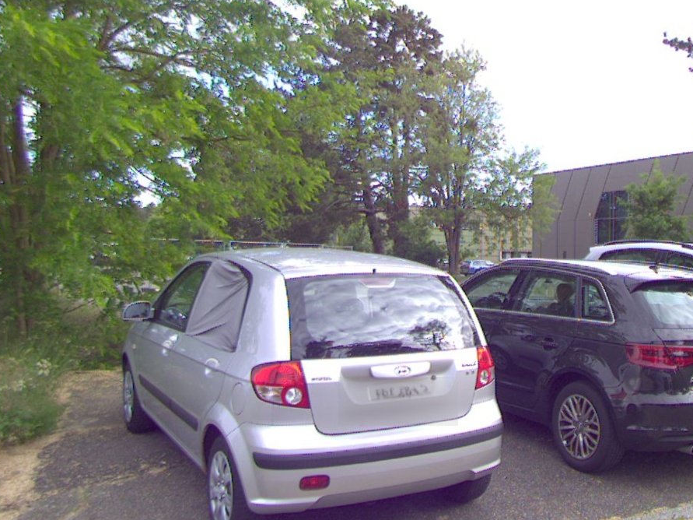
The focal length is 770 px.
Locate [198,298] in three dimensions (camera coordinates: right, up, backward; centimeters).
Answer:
(-89, -23, -485)

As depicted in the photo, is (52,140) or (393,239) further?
(393,239)

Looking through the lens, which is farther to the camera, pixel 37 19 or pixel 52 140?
pixel 52 140

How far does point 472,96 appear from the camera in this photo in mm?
49403

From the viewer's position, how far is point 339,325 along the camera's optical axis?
4464 mm

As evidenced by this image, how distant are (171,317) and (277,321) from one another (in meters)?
2.11

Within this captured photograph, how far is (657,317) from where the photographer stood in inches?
199

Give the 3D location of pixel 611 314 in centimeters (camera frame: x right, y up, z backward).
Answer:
(186, -37, -518)

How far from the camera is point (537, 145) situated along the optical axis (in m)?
46.1

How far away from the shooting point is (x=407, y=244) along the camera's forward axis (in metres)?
48.4

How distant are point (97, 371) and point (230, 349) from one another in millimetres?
5042

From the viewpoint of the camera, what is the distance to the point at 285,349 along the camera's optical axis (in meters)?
3.86

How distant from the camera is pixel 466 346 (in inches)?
168

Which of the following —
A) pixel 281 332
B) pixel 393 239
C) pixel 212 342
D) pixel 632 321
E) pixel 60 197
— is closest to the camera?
pixel 281 332

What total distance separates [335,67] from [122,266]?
389cm

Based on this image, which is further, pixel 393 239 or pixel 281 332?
pixel 393 239

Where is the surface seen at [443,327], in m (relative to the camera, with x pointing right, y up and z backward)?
(0.60, -0.39, -4.64)

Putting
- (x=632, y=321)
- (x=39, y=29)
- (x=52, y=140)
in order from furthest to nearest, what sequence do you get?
(x=52, y=140) → (x=39, y=29) → (x=632, y=321)

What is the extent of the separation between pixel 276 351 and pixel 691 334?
2.93 meters

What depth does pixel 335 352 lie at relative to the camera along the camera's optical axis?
389 centimetres

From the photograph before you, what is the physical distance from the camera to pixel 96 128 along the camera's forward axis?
5.87 meters

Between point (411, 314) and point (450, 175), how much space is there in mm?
45368

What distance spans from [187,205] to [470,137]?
42.2 m
